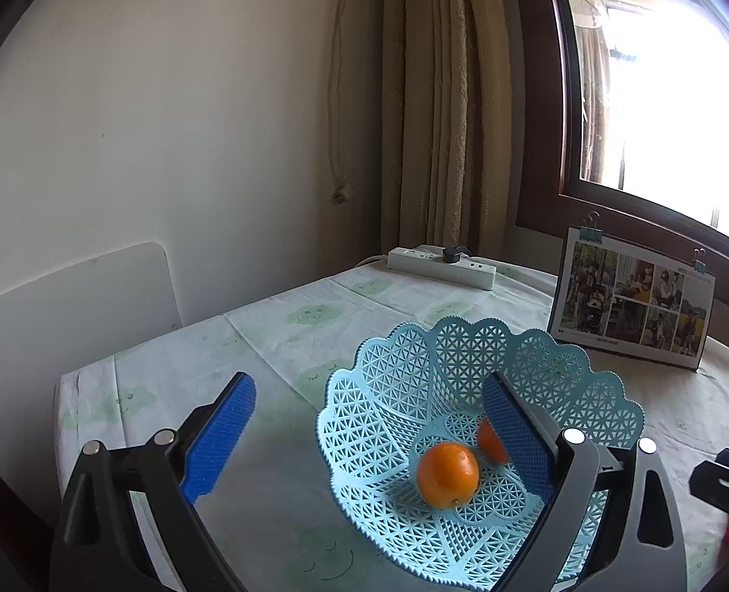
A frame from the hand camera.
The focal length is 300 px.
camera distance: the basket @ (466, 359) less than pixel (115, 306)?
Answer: Yes.
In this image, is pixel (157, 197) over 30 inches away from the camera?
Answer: No.
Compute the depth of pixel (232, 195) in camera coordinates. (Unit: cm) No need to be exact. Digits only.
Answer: 57
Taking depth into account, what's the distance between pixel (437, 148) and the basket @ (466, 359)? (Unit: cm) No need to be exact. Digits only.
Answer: 63
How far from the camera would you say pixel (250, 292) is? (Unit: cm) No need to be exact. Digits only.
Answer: 68
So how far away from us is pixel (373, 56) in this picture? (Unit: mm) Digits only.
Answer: 658
